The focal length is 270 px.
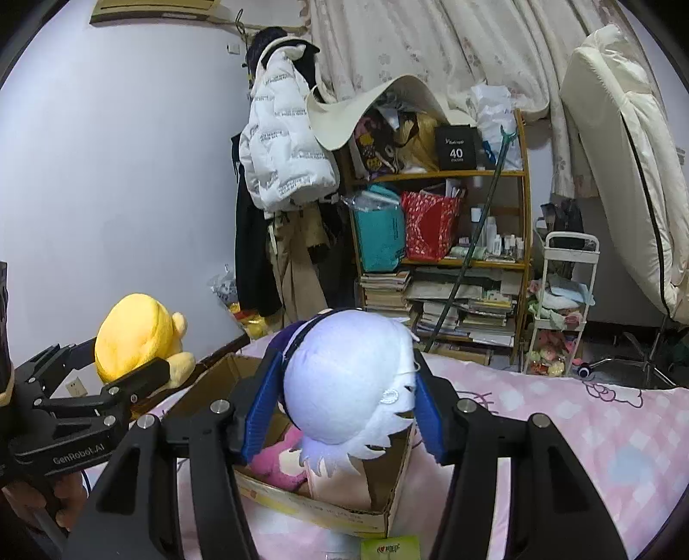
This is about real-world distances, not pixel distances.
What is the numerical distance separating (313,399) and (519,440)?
0.073 metres

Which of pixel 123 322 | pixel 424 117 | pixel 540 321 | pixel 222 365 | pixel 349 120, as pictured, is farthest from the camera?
pixel 424 117

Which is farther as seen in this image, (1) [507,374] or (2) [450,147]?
(2) [450,147]

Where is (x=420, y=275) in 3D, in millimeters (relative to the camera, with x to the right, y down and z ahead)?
(315, -44, 1046)

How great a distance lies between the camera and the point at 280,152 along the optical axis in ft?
2.399

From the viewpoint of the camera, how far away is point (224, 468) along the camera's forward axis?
47 mm

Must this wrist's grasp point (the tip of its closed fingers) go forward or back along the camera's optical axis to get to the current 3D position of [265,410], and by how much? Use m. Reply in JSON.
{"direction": "back", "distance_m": 0.048}

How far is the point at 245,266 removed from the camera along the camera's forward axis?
1.055 m

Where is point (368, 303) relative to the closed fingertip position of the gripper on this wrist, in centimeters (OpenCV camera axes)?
(10.7, 4.1, 100.3)

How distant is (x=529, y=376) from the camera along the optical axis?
34.9 cm

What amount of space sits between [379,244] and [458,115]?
64.0cm

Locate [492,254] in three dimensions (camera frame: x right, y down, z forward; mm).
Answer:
(560, -116, 879)

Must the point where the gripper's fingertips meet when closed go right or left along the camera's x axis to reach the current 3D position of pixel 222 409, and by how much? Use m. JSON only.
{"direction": "left", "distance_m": 0.038}

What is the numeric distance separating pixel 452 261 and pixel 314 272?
0.568 meters

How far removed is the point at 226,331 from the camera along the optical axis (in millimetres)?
1252

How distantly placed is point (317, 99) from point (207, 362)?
1355 mm

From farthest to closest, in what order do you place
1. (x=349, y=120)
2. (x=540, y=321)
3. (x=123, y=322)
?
(x=349, y=120) > (x=540, y=321) > (x=123, y=322)

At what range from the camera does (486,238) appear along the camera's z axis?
35.36 inches

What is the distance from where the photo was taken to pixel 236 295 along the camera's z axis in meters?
1.119

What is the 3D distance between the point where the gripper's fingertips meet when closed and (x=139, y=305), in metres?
0.152

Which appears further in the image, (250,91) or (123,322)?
(250,91)

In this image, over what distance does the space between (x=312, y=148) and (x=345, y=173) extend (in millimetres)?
222

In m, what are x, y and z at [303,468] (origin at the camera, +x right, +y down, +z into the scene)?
(-0.042, 0.193, 0.230)

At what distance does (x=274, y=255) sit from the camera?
3.502ft

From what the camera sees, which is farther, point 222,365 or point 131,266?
point 131,266

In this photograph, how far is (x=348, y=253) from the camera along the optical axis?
48.39 inches

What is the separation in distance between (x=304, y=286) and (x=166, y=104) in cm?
111.3
